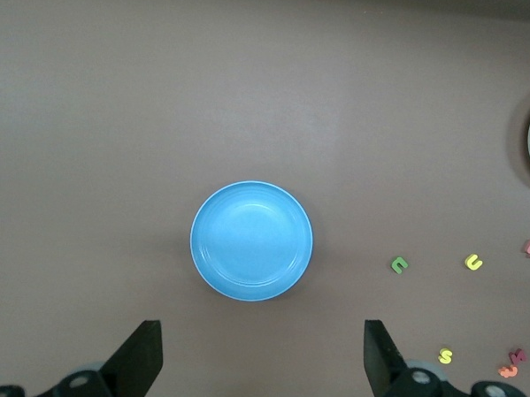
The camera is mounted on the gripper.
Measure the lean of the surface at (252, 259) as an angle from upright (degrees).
88
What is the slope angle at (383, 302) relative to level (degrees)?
0
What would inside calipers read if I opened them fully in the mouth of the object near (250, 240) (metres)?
0.187
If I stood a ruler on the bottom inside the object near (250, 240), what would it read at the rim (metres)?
0.015
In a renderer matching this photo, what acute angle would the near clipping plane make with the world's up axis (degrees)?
86
